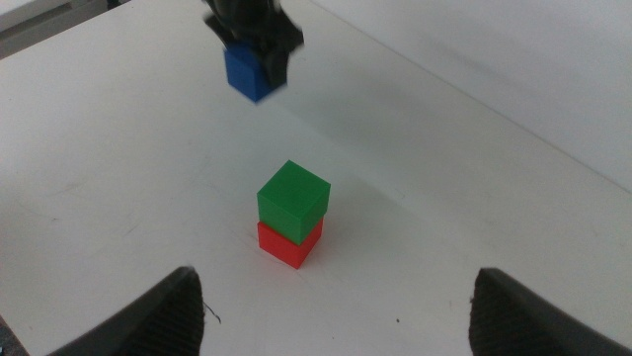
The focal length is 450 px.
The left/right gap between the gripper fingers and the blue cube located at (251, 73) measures 3 in left.
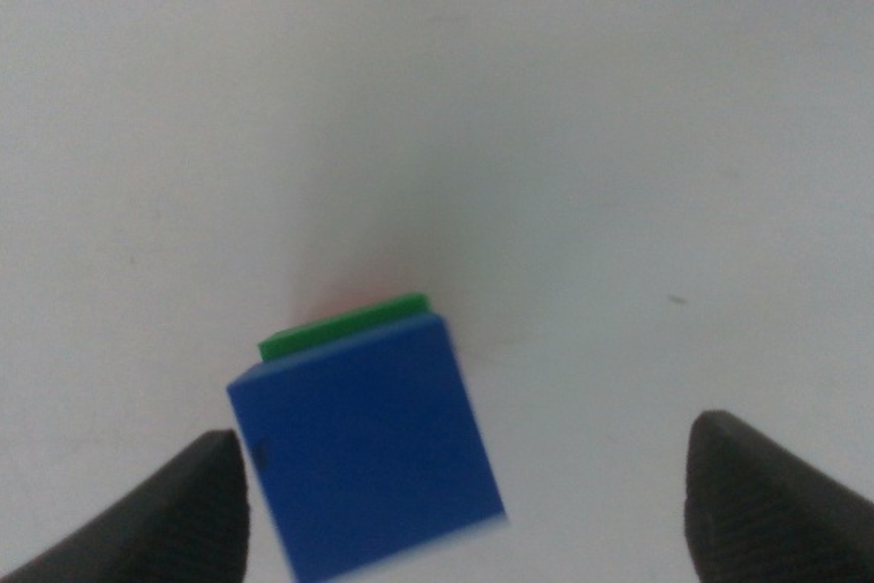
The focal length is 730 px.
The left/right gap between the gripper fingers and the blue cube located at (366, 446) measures 1 in left.
